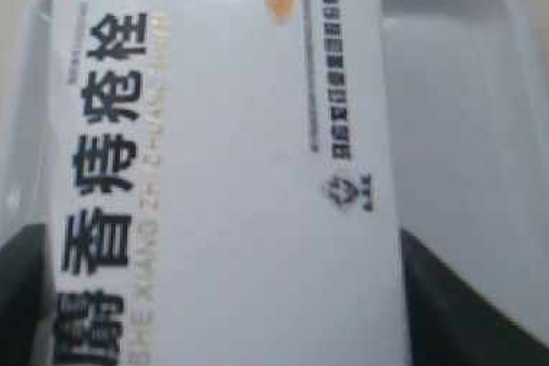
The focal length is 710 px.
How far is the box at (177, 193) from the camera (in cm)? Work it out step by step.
True size ≈ 4.8 cm
Endpoints: (48, 193), (393, 193)
Apparent size = 393 - 48 = 345 px
Distance = focal length × true size / apparent size = 710 × 4.8 / 345 = 9.9 cm
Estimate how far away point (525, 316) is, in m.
0.221
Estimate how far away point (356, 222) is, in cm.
9.7
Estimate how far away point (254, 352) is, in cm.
7.9
